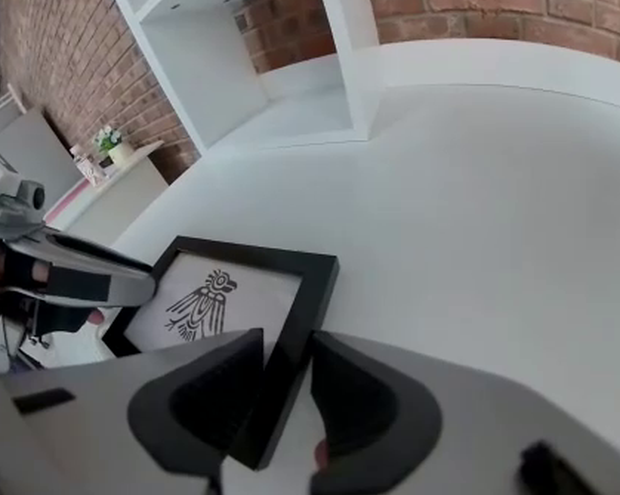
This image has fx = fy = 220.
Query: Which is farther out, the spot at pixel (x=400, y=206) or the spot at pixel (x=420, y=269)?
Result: the spot at pixel (x=400, y=206)
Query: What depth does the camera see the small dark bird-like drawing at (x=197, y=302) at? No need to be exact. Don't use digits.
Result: fourteen centimetres
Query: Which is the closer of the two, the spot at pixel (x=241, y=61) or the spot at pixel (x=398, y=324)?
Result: the spot at pixel (x=398, y=324)
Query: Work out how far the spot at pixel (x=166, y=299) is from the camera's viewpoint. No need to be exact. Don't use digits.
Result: fourteen centimetres
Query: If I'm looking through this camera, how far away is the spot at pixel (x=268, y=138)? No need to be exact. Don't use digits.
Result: twenty-nine centimetres
